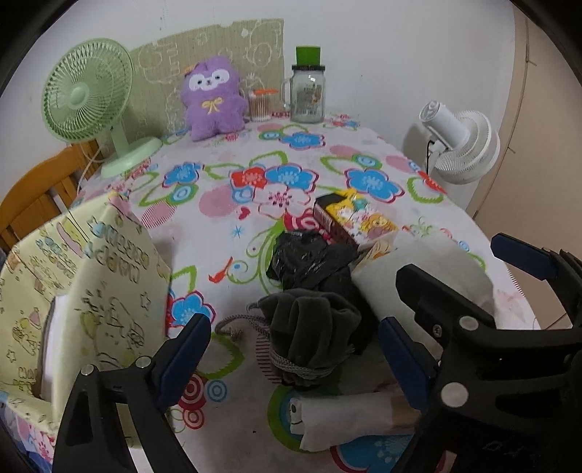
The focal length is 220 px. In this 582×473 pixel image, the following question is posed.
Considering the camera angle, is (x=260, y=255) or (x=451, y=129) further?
(x=451, y=129)

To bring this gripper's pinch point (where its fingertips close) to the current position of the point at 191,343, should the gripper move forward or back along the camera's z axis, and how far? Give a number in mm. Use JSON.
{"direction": "back", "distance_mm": 45}

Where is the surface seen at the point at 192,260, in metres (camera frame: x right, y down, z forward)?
(-0.096, 0.006, 0.199)

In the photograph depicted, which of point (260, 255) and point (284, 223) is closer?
point (260, 255)

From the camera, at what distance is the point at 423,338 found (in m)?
0.094

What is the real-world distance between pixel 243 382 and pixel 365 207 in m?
0.181

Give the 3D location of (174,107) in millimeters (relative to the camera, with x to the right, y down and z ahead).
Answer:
(-309, -384, 430)

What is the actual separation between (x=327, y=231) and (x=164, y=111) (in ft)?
1.821

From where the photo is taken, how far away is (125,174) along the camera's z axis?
345mm

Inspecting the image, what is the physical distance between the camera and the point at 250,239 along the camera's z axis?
21.4cm

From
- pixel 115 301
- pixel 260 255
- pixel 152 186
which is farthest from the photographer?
pixel 152 186

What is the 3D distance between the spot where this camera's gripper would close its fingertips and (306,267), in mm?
36

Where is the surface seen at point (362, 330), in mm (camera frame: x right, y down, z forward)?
(42, 46, 125)

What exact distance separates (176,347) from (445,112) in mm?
741

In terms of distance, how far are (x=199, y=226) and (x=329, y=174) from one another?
7.14 inches

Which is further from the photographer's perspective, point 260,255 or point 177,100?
point 177,100

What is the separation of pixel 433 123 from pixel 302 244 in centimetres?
62.2

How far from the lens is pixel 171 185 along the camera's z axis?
0.291 m

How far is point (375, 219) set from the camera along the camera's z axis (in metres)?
0.192

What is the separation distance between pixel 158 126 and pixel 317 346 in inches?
25.32

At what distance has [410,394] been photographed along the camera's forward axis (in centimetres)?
6.4

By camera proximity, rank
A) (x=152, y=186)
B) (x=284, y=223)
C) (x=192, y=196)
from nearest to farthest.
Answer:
1. (x=284, y=223)
2. (x=192, y=196)
3. (x=152, y=186)

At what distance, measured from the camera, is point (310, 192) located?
26.2 cm

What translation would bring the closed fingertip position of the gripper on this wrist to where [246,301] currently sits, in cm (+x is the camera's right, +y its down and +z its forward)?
(-3.7, 0.3, 4.1)

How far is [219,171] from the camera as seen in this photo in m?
0.304

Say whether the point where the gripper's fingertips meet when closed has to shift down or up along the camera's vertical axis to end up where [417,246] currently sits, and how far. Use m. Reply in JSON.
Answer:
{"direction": "up", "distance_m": 0.040}

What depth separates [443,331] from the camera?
6.2 cm
